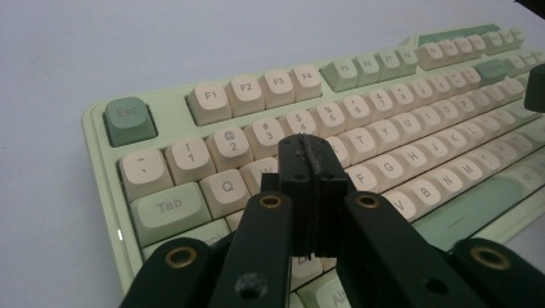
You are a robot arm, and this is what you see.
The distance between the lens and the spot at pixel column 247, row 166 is 12.4 centimetres.
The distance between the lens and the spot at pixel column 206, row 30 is 22.7 centimetres.
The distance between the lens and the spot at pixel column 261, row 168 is 12.5 centimetres.
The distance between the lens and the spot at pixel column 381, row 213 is 6.8 centimetres.
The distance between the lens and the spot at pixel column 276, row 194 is 7.5 centimetres.
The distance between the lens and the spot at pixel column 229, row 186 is 11.6 centimetres.
